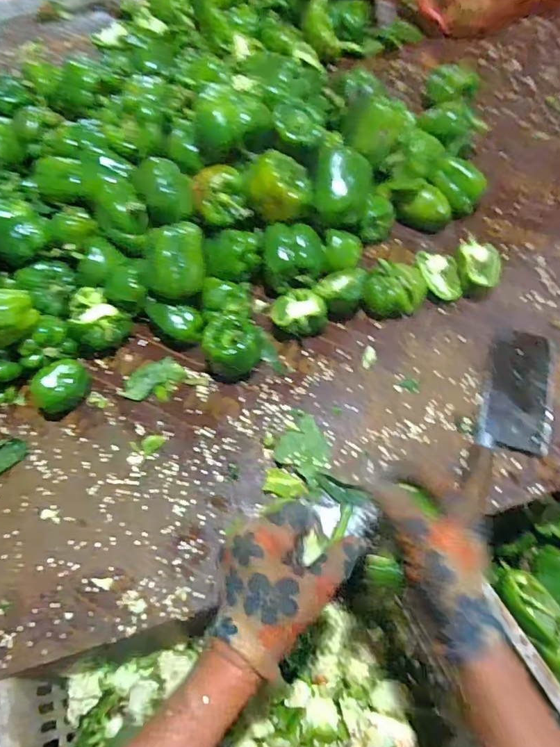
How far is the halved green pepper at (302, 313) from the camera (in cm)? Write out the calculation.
Edge pixels: (269, 314), (327, 314)
Actual size ≈ 7.2 cm
Apparent size = 327 − 269 = 58 px
Focal length ≈ 470 px
Depth = focal length × actual size / apparent size = 470 × 7.2 / 58 = 58.3 cm
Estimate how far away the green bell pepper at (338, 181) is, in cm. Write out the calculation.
Edge pixels: (342, 145), (342, 226)
Actual size ≈ 9.9 cm
Apparent size = 226 − 145 = 81 px
Depth = focal length × actual size / apparent size = 470 × 9.9 / 81 = 57.4 cm
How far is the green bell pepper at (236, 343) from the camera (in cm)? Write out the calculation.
Edge pixels: (232, 314), (232, 382)
Actual size ≈ 8.1 cm
Apparent size = 382 − 314 = 68 px
Depth = focal length × actual size / apparent size = 470 × 8.1 / 68 = 56.0 cm
